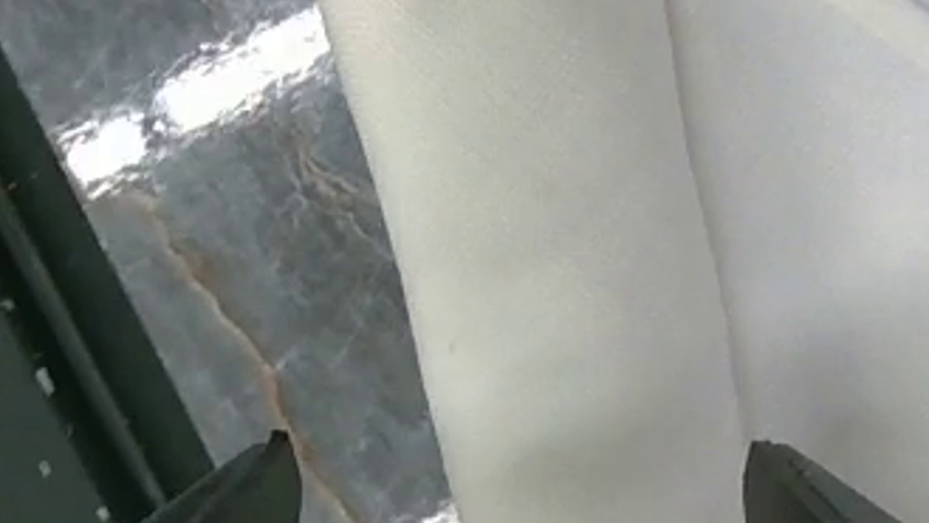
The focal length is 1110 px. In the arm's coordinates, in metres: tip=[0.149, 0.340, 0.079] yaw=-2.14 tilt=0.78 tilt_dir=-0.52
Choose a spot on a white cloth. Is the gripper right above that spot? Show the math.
White cloth: pixel (744, 159)
Going straight down, the gripper lands at: (535, 412)
Offset right in the image ≈ 0.039 m
Offset up in the image ≈ 0.045 m
Image right, in the arm's axes = (cos(yaw), sin(yaw)) = (cos(-2.14), sin(-2.14)) = (-0.539, -0.842)
Image up, in the arm's axes = (-sin(yaw), cos(yaw)) = (0.842, -0.539)
Move = offset right × image right + offset up × image up = 0.039 × (-0.539, -0.842) + 0.045 × (0.842, -0.539) = (0.017, -0.057) m
New position = tip + move = (0.149, 0.340) + (0.017, -0.057) = (0.166, 0.283) m
Length of the move = √(0.017² + (-0.057)²) = 0.059 m
Lined up (within 0.02 m)? 0.059 ≥ 0.02, so no
